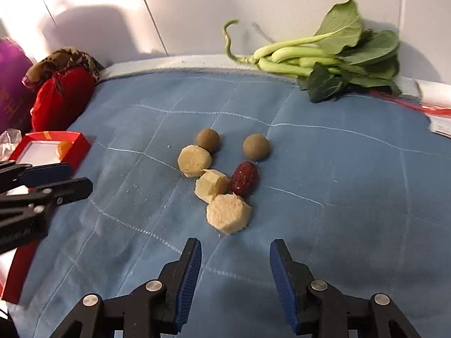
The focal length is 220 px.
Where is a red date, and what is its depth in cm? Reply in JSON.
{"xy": [246, 175], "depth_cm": 16.9}
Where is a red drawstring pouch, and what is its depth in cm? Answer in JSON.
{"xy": [64, 95], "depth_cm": 29.2}
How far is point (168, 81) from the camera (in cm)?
29.3
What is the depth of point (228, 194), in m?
0.16
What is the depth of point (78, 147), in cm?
24.6
